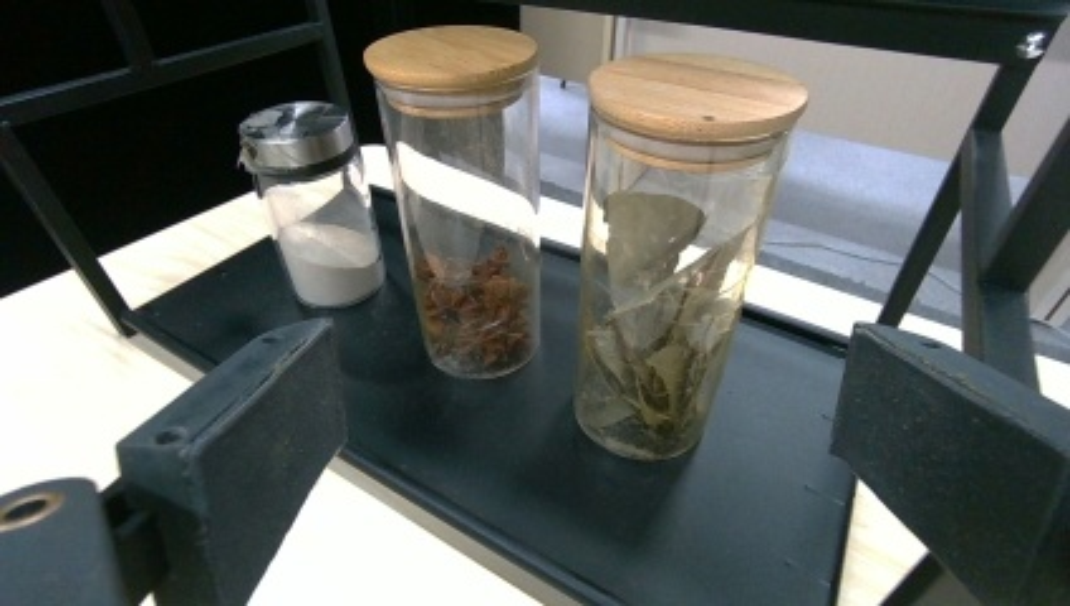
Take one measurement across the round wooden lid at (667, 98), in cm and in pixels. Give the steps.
Physical size ≈ 6.3 cm
Opposite edges: (591, 98), (806, 98)
Apparent size = 806 - 591 = 215 px
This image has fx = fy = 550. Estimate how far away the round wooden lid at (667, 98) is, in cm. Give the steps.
Distance = focal length * physical size / apparent size = 550 * 6.3 / 215 = 16.1 cm
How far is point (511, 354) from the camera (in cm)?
28.6
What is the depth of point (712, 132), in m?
0.150
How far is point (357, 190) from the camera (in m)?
0.306
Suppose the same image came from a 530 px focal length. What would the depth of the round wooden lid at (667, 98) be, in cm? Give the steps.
Distance = focal length * physical size / apparent size = 530 * 6.3 / 215 = 15.5 cm
